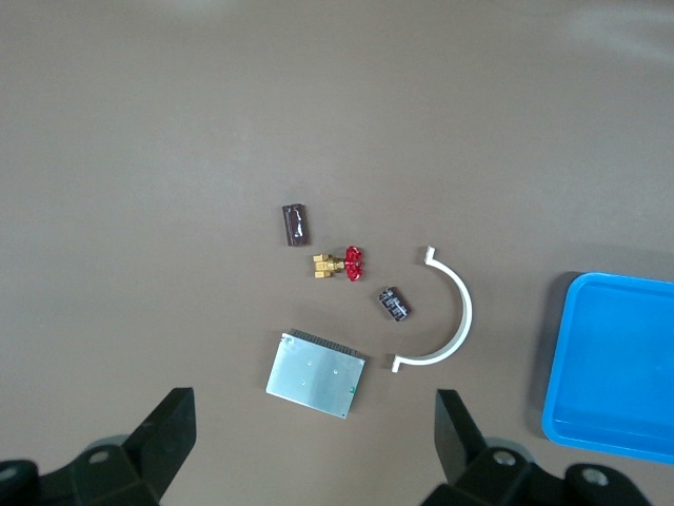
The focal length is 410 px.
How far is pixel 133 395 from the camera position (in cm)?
68.0

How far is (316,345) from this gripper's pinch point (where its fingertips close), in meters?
0.45

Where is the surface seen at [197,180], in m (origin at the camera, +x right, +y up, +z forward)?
(-0.225, 0.121, 0.642)

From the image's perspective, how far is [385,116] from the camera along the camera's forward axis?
61.2cm

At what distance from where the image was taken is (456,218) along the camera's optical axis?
2.024 feet

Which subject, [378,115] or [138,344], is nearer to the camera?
[378,115]

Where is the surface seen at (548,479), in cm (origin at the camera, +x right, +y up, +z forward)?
(5.4, -5.7, 10.4)

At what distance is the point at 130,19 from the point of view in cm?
62.9

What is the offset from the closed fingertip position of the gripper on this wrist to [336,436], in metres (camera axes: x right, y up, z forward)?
(0.004, -0.229, 0.496)

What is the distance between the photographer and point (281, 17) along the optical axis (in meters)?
0.61

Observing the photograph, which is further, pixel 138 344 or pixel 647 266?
pixel 138 344

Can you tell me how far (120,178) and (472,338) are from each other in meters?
0.61

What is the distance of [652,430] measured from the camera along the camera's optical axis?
2.022ft

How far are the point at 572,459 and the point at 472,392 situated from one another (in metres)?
0.19

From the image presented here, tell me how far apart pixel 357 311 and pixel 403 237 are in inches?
5.33

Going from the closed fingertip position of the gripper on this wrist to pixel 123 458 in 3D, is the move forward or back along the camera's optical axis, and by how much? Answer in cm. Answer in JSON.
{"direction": "back", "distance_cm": 5.9}

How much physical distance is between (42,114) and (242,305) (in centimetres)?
44.5

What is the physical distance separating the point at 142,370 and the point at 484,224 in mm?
600

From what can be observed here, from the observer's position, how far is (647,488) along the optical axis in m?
0.63

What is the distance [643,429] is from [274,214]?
655 millimetres

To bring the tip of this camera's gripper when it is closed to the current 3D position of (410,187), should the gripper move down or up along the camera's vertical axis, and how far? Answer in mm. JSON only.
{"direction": "up", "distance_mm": 168}

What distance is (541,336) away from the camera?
62.2cm

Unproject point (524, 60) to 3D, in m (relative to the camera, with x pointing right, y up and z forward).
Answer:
(0.270, 0.287, 0.591)

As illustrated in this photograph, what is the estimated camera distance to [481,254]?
24.35 inches
